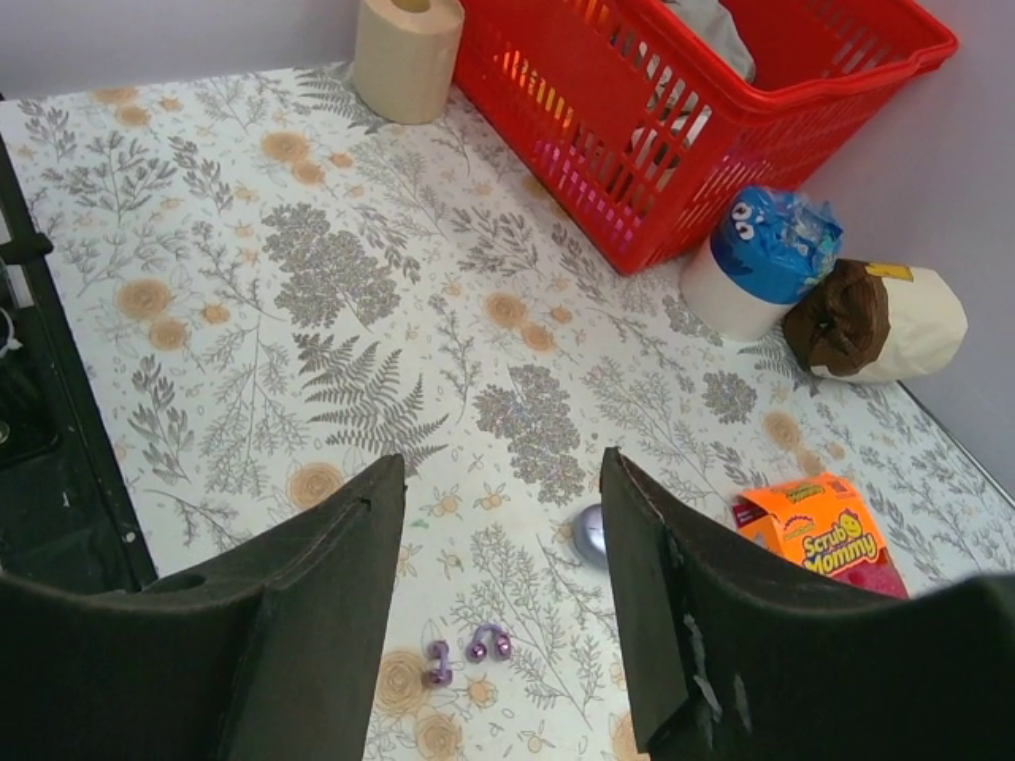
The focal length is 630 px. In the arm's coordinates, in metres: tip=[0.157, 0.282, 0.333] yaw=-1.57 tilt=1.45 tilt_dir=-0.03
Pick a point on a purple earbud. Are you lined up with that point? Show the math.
Purple earbud: pixel (438, 677)
Going straight down, the gripper lands at: (394, 669)
Gap right in the image ≈ 0.028 m
Gap up in the image ≈ -0.005 m
Image right, in the arm's axes = (cos(yaw), sin(yaw)) = (cos(-1.57), sin(-1.57)) = (0.001, -1.000)
Image up, in the arm's axes = (-sin(yaw), cos(yaw)) = (1.000, 0.001)
Move = gap right * image right + gap up * image up = 0.028 * (0.001, -1.000) + (-0.005) * (1.000, 0.001) = (-0.005, -0.028) m
Target = tip + move = (0.157, 0.282) + (-0.005, -0.028) = (0.152, 0.254) m
Length of the move = sqrt((-0.005)^2 + (-0.028)^2) = 0.028 m
Lined up (within 0.02 m)? 0.028 >= 0.02, so no
